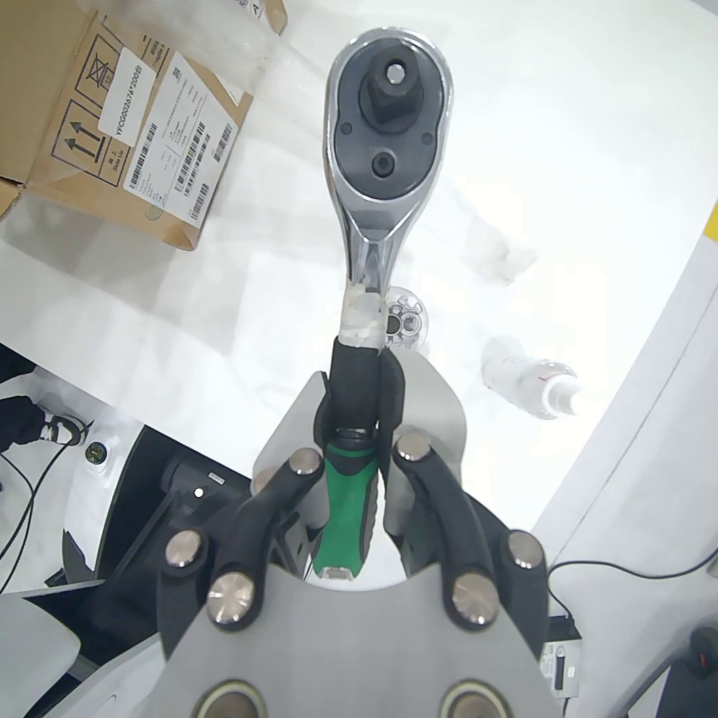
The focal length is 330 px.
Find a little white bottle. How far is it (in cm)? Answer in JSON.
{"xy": [543, 387], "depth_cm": 19.7}
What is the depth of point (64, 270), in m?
0.35
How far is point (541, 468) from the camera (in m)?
0.32
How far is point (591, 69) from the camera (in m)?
0.26
